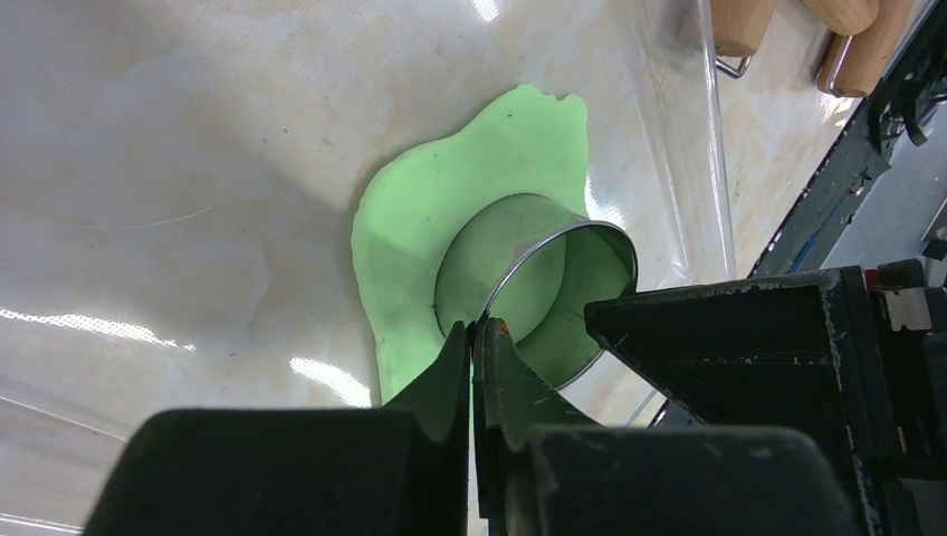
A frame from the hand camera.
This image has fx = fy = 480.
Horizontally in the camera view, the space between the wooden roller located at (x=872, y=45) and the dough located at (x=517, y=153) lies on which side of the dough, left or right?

right

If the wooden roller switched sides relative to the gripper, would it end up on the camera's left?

yes

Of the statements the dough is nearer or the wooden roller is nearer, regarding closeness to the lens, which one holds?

the dough is nearer

